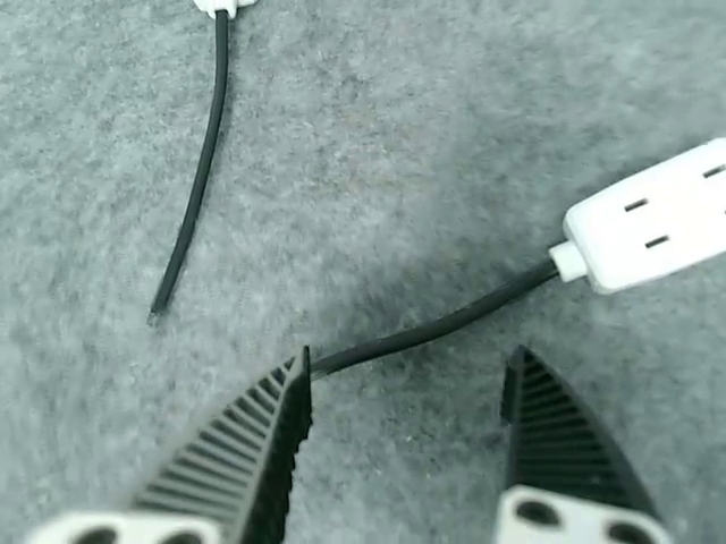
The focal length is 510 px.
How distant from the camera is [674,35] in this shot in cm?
15.4

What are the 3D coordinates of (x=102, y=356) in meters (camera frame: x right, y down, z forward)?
(-0.082, 0.029, 0.169)

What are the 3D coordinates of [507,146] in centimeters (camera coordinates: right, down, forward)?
(4.8, -3.7, 15.8)

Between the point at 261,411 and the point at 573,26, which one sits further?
the point at 573,26

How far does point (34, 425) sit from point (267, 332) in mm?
84

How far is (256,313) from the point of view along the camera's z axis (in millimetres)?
164

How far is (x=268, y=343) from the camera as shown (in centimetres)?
16.3

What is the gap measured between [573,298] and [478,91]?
69mm

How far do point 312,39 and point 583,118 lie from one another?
0.089 meters

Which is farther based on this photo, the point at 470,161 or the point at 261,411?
the point at 470,161

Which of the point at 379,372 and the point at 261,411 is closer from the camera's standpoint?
the point at 261,411

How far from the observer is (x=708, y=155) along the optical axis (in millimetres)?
133

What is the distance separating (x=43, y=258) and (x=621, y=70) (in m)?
0.194

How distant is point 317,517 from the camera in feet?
0.516

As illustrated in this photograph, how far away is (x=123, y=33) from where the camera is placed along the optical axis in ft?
0.590

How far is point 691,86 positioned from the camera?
15.3 cm

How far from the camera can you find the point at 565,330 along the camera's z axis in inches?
5.95
